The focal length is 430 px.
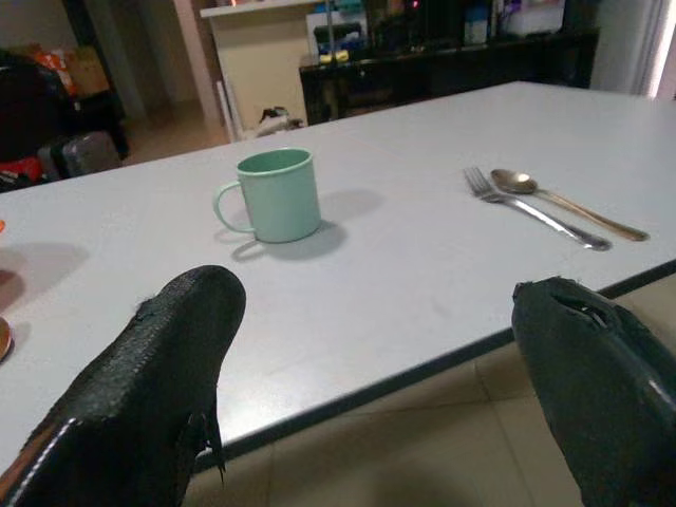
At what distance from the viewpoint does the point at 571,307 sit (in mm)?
79

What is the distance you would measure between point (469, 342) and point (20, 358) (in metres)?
0.328

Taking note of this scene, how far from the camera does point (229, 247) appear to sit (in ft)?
1.404

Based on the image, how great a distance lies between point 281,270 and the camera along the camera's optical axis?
0.381 metres

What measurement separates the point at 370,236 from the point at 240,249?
0.127 meters

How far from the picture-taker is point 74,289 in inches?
15.63

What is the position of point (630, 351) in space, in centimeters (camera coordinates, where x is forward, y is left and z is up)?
(6.6, -4.5, -1.5)

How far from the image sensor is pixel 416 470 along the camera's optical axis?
34.25 inches

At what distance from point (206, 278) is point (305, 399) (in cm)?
18.8

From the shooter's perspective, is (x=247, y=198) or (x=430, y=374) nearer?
(x=430, y=374)

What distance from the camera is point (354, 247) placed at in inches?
15.66

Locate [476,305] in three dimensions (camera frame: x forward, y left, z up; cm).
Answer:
(30.9, -9.8, -3.8)

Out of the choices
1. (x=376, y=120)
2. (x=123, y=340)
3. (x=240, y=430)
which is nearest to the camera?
(x=123, y=340)

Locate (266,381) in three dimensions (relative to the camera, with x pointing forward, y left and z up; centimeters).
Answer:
(27.3, 4.7, -8.2)

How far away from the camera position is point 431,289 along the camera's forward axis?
33.1 cm

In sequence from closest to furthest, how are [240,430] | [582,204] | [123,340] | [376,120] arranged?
[123,340], [240,430], [582,204], [376,120]

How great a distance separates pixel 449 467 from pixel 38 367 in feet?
2.595

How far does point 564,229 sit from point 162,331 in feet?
1.254

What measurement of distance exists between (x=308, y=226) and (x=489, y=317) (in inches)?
7.91

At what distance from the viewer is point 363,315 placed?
12.49 inches

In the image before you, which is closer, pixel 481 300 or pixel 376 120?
pixel 481 300

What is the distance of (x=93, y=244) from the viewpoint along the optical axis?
18.77 inches

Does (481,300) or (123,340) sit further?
(481,300)
